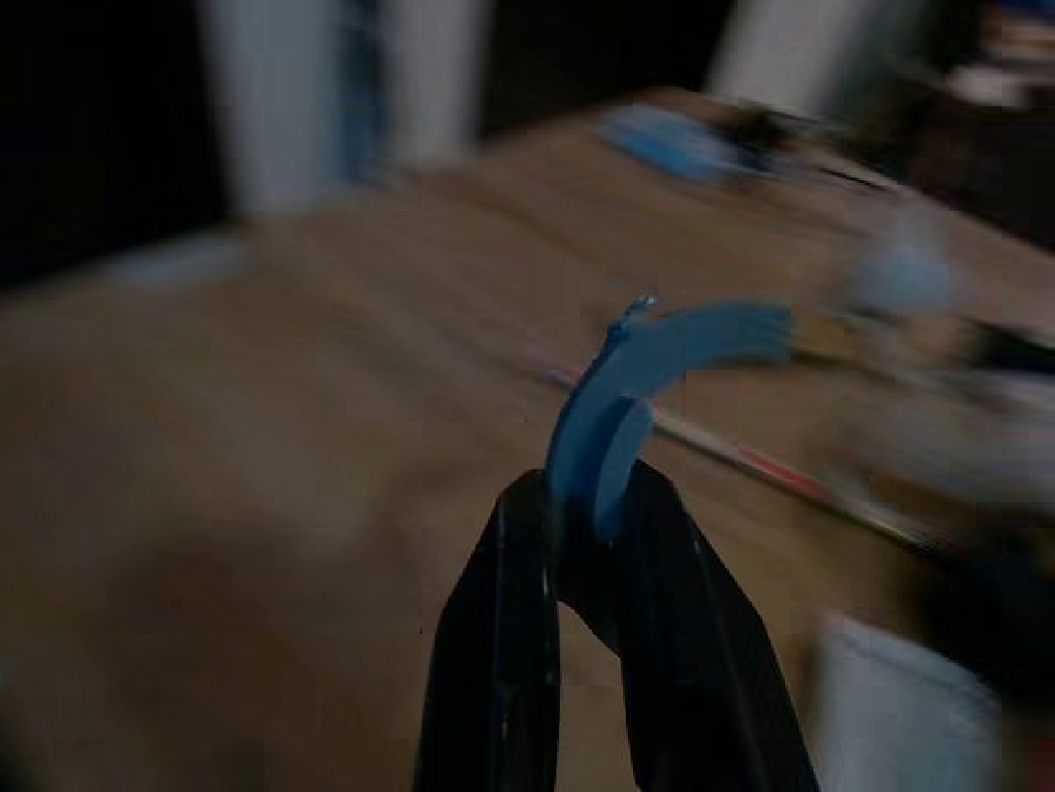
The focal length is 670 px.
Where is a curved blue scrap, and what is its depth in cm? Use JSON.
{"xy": [605, 416], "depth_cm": 8.7}
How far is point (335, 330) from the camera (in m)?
0.313
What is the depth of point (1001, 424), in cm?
29.7
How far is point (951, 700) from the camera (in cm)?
22.3
